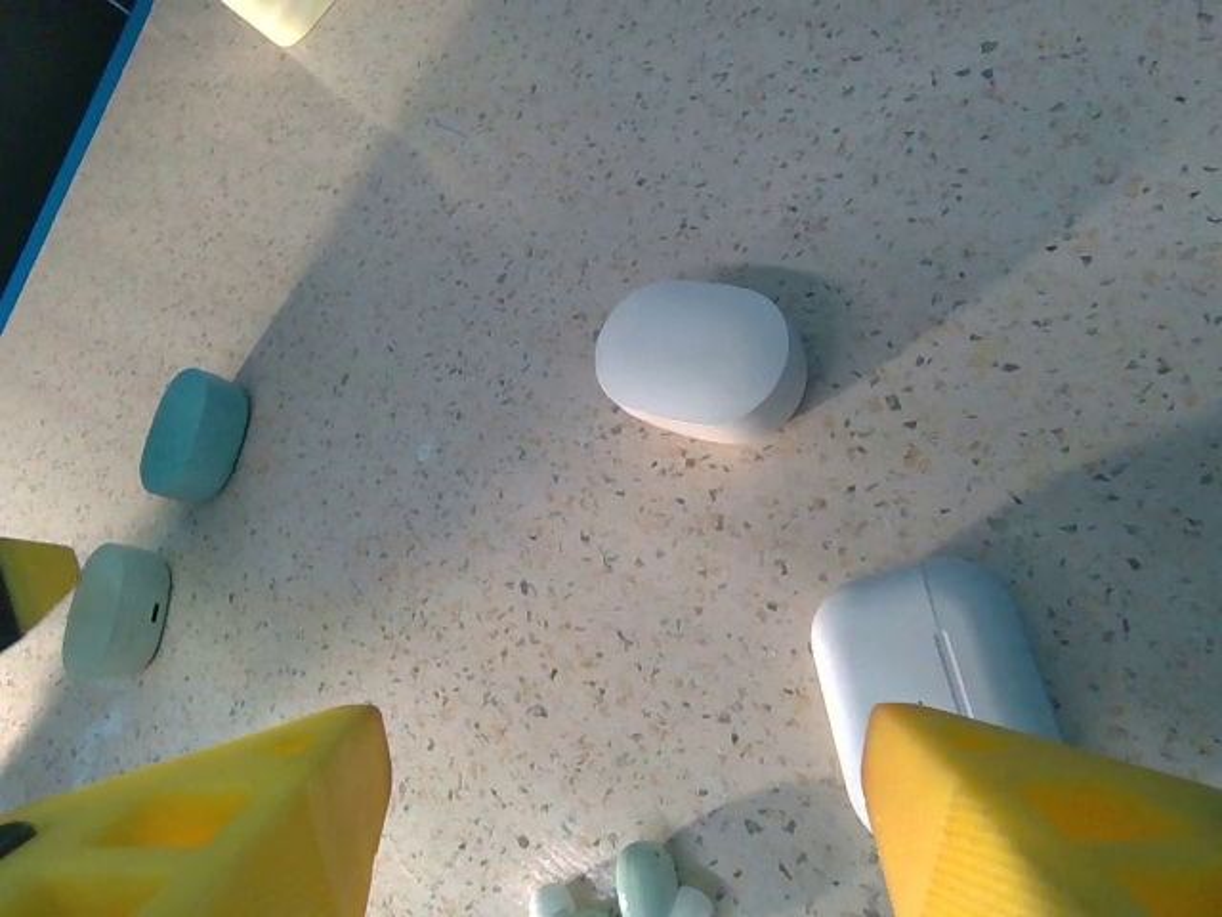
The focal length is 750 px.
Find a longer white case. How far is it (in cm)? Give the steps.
Pixel: (932, 660)
Edge pixels: (827, 715), (1032, 646)
Size in the image = √((1032 − 827)² + (715 − 646)²) = 216 px
Actual size ≈ 4.5 cm
Distance from the camera = focal length × actual size ÷ size in the image = 750 × 4.5 ÷ 216 = 15.6 cm
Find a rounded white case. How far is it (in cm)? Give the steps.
Pixel: (697, 358)
Edge pixels: (596, 341), (807, 377)
Size in the image = √((807 − 596)² + (377 − 341)²) = 214 px
Actual size ≈ 6.1 cm
Distance from the camera = focal length × actual size ÷ size in the image = 750 × 6.1 ÷ 214 = 21.4 cm
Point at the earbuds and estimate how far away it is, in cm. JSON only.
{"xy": [640, 889], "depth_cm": 18.2}
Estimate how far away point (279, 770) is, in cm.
7.3
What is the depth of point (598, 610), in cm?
22.4
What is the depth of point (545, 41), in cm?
30.5
